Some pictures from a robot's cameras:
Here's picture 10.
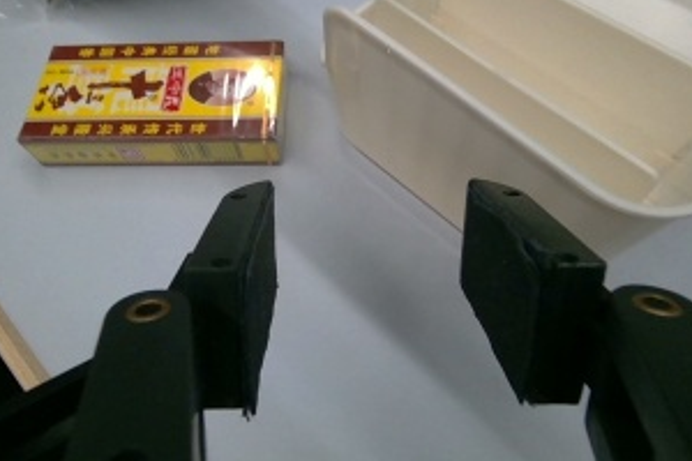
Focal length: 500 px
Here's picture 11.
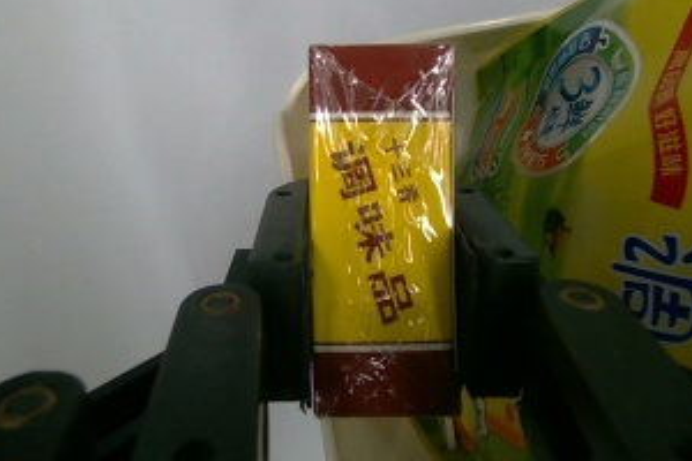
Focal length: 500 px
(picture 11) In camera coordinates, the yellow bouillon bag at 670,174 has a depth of 92 millimetres.
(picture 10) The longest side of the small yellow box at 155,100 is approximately 121 millimetres.
